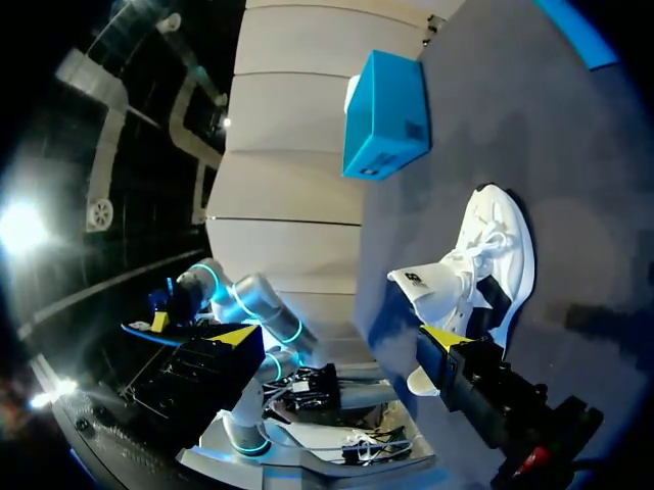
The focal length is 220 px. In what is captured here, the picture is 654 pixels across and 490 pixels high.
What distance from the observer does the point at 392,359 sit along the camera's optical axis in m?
0.563

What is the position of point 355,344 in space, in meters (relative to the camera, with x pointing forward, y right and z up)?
(2.112, 0.148, -0.982)

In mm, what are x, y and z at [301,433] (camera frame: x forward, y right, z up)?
(2118, -534, -2491)

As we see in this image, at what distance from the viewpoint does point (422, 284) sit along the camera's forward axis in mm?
191

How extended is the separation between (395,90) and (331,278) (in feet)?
5.837

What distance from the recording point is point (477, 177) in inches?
11.25

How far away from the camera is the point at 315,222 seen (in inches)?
67.23

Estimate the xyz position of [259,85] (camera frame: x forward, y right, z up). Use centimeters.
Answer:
(143.0, -75.2, 152.5)

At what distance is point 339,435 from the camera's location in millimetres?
2099

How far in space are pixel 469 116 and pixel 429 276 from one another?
31.1cm

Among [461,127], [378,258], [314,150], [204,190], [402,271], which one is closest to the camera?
[402,271]

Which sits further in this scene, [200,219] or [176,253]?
[200,219]

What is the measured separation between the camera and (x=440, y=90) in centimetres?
34.2

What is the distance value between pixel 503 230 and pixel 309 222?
1584mm

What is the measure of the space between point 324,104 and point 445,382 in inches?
82.73

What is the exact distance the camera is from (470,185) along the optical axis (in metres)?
0.304

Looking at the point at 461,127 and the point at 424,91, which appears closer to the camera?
the point at 461,127

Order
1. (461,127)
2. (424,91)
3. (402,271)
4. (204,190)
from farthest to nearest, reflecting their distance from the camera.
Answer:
(204,190), (424,91), (461,127), (402,271)

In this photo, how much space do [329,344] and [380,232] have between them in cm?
169.6

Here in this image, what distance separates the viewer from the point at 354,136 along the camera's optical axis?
0.748m

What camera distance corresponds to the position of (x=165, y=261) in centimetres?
392.1

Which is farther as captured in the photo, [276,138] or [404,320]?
[276,138]

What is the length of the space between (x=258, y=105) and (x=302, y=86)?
447 mm
